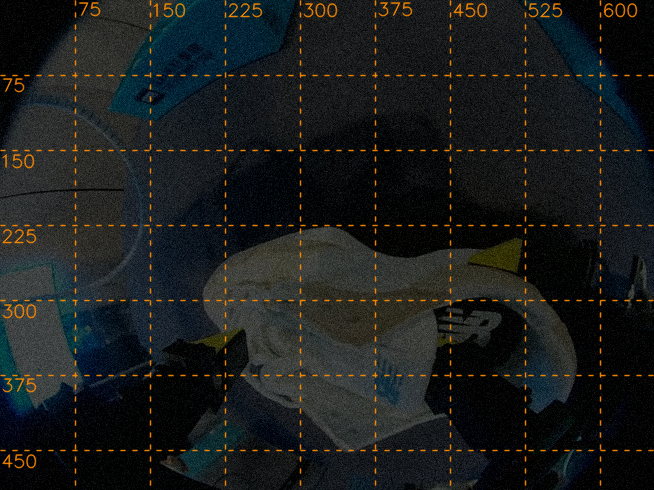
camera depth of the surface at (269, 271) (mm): 148
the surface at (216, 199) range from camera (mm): 242
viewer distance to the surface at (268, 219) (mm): 213
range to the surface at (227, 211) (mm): 235
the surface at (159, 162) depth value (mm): 305
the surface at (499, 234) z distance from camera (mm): 134
